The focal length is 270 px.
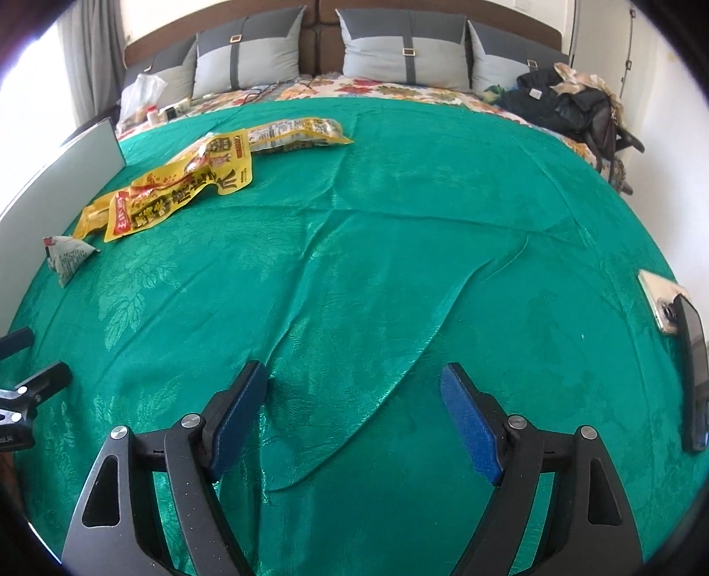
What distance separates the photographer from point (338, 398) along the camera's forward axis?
0.368 feet

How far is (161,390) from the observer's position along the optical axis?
11.0 cm

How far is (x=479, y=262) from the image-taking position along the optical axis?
6.25 inches

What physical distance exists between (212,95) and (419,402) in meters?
1.396

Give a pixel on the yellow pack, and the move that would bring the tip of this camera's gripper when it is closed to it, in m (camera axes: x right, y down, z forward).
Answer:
[177,188], offset (-0.158, -0.131, 0.068)

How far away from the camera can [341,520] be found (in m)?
0.080

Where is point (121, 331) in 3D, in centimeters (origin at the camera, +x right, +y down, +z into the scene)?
(-14.8, 2.5, 12.8)

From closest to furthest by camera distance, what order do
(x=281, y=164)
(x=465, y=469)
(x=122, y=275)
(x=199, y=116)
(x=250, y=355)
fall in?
1. (x=465, y=469)
2. (x=250, y=355)
3. (x=122, y=275)
4. (x=281, y=164)
5. (x=199, y=116)

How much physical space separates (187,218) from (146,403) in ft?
0.501

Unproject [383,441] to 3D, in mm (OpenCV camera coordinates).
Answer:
(13, 61, 101)

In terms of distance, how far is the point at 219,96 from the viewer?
0.867 meters

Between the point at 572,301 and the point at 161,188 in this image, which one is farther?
the point at 161,188

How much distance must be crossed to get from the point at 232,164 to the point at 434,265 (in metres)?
0.196

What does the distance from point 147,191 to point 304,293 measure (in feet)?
0.642

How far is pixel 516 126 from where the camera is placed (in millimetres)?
378

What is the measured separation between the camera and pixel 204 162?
20.0 centimetres

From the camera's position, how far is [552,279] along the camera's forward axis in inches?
5.95

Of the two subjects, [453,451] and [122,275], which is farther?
[122,275]

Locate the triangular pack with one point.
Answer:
(66,257)
